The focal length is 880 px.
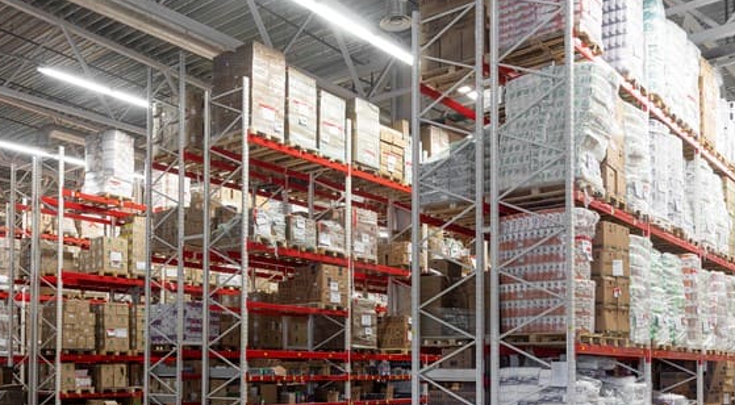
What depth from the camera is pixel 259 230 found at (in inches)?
457

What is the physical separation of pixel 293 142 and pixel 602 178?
4.74 m

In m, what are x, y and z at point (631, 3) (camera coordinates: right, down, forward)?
(2.83, -2.14, 9.54)

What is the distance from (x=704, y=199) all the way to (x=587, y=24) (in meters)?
4.08

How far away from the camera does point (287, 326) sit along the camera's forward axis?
1285 centimetres

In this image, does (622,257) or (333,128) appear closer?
(622,257)

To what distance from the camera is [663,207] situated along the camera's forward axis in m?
10.1

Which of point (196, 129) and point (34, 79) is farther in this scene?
point (34, 79)

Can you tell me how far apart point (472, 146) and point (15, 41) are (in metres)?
10.4

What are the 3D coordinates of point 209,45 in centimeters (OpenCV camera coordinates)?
(-251, -250, 1392)

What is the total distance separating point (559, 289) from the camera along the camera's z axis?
26.7 feet

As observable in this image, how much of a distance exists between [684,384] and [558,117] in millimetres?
4851

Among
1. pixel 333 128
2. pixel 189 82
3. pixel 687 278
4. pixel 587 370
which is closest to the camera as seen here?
pixel 587 370

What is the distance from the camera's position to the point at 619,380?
879 centimetres

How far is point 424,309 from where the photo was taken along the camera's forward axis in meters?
9.13

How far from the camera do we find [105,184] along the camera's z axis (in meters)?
15.3

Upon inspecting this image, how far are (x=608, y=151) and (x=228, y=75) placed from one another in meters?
5.28

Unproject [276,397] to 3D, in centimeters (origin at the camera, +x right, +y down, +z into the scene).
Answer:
(-119, 255, 1154)

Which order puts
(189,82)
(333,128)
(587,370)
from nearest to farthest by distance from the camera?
(587,370) → (333,128) → (189,82)

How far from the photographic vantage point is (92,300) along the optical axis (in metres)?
17.0

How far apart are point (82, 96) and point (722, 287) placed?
13.5 meters

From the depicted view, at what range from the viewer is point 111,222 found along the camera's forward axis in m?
16.6

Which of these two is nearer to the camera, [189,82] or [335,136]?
[335,136]
